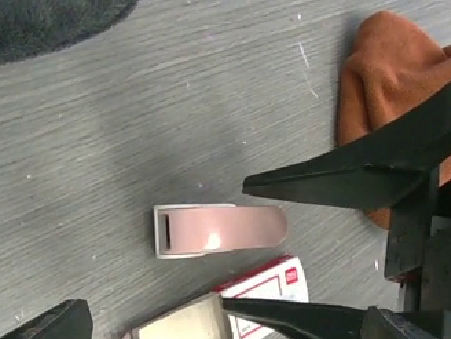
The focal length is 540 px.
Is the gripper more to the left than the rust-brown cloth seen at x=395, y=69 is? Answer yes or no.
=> yes
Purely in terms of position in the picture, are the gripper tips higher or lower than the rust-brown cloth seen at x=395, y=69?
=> lower
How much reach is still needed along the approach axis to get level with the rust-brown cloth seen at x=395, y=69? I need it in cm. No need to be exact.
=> 26
